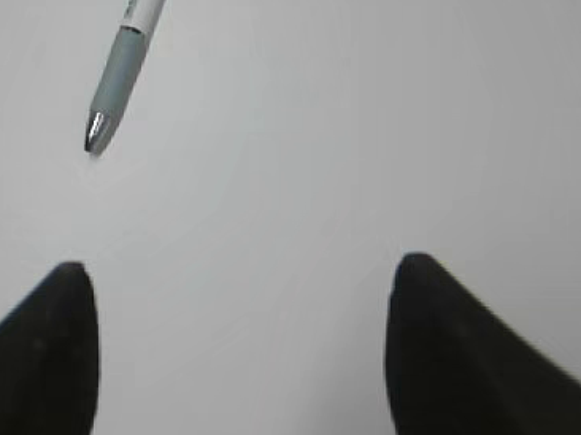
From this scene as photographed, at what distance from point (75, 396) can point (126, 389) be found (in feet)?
0.65

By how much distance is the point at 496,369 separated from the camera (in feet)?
0.29

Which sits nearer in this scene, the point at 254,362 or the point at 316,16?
the point at 254,362

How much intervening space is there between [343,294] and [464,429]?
0.715 ft

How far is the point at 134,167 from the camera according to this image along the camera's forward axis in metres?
0.31

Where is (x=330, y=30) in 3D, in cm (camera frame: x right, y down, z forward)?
(1.7, -8.0, 32.9)

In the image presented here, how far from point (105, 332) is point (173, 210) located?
0.05m

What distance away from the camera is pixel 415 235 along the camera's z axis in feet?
1.03

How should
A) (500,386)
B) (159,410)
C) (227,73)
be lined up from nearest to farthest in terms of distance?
(500,386)
(159,410)
(227,73)

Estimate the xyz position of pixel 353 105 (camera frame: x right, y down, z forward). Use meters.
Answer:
(0.026, -0.047, 0.323)

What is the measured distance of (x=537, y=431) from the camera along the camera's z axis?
0.08m

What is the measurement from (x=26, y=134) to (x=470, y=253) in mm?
186

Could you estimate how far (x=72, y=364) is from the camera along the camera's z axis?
0.10 metres

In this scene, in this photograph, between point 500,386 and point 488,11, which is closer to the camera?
point 500,386

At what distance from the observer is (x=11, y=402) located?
83 mm

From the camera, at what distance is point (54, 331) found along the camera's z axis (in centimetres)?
9.7

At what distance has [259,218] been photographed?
0.31 m

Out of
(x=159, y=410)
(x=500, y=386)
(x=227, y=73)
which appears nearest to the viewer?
(x=500, y=386)

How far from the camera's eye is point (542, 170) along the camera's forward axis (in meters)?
0.32

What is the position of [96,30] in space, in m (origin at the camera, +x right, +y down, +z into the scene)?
(-0.083, -0.079, 0.324)

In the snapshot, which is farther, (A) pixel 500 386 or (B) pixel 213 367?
(B) pixel 213 367

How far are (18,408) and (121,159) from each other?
237 millimetres

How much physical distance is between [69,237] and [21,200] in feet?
0.08
